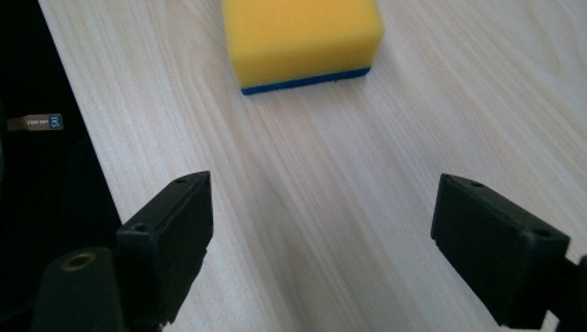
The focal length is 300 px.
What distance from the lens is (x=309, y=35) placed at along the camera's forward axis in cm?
12.9

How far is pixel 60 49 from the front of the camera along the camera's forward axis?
168 mm

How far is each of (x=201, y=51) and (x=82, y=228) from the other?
171mm

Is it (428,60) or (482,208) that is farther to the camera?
(428,60)

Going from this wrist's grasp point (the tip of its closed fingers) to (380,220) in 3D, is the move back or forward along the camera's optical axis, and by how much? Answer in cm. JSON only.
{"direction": "forward", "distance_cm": 3.2}

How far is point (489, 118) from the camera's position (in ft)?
0.508

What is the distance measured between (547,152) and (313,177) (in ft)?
0.388

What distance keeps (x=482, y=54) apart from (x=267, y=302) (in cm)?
17.0

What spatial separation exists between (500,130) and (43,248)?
314 millimetres

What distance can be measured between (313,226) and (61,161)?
0.225 m

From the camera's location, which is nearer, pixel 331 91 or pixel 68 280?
pixel 68 280

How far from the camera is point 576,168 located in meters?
0.148

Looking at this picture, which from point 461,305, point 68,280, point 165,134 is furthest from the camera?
point 165,134

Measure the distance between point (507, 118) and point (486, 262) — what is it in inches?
4.65

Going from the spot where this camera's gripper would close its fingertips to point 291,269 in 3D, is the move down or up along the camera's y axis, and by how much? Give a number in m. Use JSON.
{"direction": "down", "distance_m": 0.041}

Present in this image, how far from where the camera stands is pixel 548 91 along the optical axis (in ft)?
0.516

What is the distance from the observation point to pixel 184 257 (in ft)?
0.234

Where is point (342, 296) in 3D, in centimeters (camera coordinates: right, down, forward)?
(2.3, 6.0, 13.6)

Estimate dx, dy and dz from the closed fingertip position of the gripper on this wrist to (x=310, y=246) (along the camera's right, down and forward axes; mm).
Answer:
(0, 32, 29)

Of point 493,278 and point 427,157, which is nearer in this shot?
point 493,278

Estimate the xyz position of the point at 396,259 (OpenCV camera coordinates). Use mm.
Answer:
(48, 44, 140)

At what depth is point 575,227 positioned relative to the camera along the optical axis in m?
0.141

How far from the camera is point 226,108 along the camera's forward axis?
15.9cm

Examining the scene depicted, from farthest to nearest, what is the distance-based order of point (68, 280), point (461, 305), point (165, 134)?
point (165, 134) > point (461, 305) > point (68, 280)

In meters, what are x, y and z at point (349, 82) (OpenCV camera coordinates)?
(0.030, -0.045, 0.161)

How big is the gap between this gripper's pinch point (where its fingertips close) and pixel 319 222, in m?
0.038

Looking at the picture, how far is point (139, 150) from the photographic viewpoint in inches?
6.07
